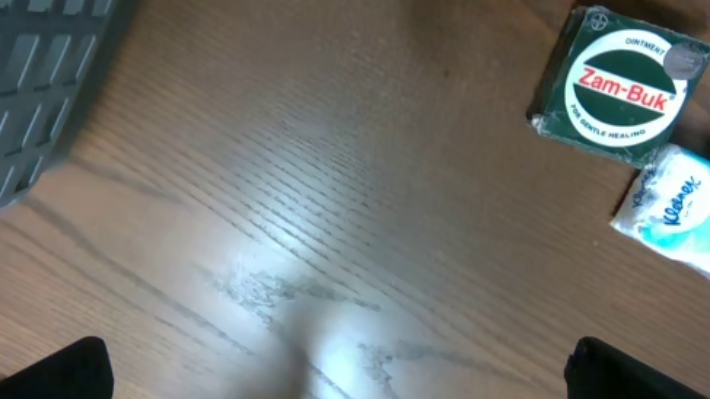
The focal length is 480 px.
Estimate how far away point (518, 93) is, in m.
0.26
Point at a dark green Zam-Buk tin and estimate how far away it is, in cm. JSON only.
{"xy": [627, 66], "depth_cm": 22.6}
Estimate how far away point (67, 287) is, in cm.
33.2
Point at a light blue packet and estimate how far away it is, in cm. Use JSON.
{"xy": [707, 217], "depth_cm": 23.3}
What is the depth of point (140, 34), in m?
0.28
